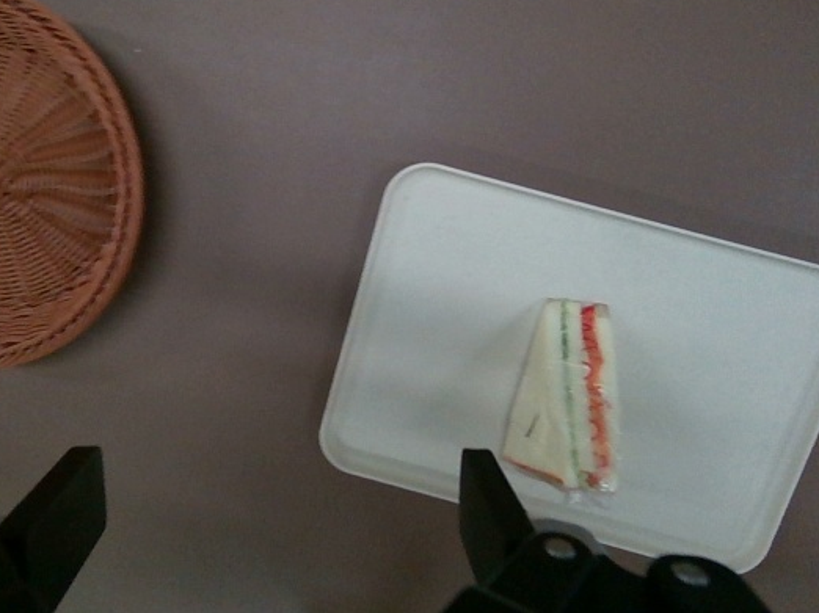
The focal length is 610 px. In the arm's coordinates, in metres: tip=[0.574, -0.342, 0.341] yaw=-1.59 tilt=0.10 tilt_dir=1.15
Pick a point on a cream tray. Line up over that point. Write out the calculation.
Cream tray: at (454, 315)
Going straight down, the gripper lands at: (353, 272)
Offset right in the image: about 0.082 m
Offset up in the image: about -0.034 m
Image right, in the arm's axes = (cos(yaw), sin(yaw)) = (cos(-1.59), sin(-1.59)) = (-0.019, -1.000)
Image up, in the arm's axes = (-sin(yaw), cos(yaw)) = (1.000, -0.019)
Move = offset right * image right + offset up * image up = 0.082 * (-0.019, -1.000) + (-0.034) * (1.000, -0.019) = (-0.036, -0.081) m
New position = tip + move = (0.574, -0.342) + (-0.036, -0.081) = (0.538, -0.423) m
Distance to move = sqrt((-0.036)^2 + (-0.081)^2) = 0.089 m
Lined up already (within 0.02 m)? 0.089 >= 0.02, so no
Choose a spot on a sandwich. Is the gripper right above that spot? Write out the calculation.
Sandwich: at (570, 394)
Going straight down, the gripper lands at: (353, 272)
Offset right in the image: about 0.160 m
Offset up in the image: about -0.080 m
Image right, in the arm's axes = (cos(yaw), sin(yaw)) = (cos(-1.59), sin(-1.59)) = (-0.019, -1.000)
Image up, in the arm's axes = (-sin(yaw), cos(yaw)) = (1.000, -0.019)
Move = offset right * image right + offset up * image up = 0.160 * (-0.019, -1.000) + (-0.080) * (1.000, -0.019) = (-0.083, -0.158) m
New position = tip + move = (0.574, -0.342) + (-0.083, -0.158) = (0.491, -0.500) m
Distance to move = sqrt((-0.083)^2 + (-0.158)^2) = 0.178 m
Lined up (within 0.02 m)? 0.178 >= 0.02, so no
